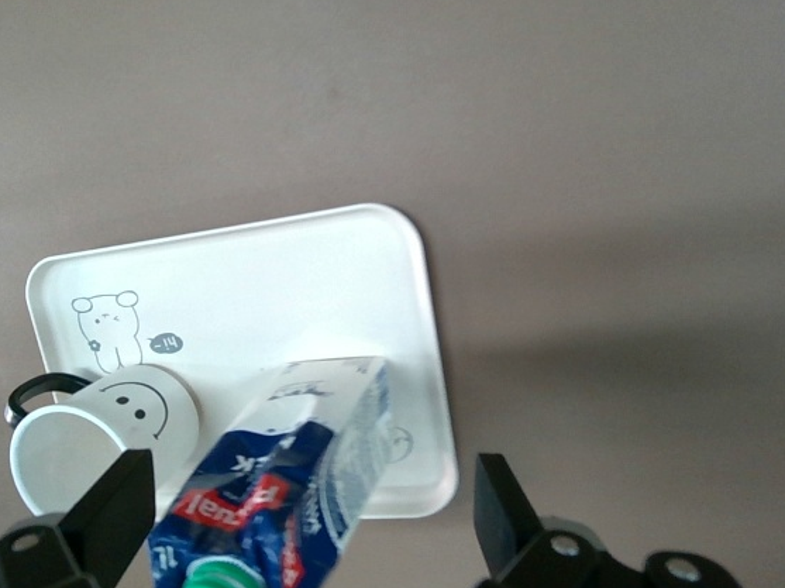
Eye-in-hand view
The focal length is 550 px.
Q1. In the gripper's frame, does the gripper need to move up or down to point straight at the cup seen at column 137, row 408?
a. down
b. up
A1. a. down

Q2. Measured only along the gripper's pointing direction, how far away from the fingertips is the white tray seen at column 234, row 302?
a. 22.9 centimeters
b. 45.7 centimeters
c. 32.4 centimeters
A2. a. 22.9 centimeters

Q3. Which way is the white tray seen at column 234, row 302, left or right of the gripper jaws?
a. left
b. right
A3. a. left

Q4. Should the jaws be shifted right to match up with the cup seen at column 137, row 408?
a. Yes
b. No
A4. b. No

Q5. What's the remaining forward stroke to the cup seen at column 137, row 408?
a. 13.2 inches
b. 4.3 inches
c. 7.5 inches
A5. c. 7.5 inches

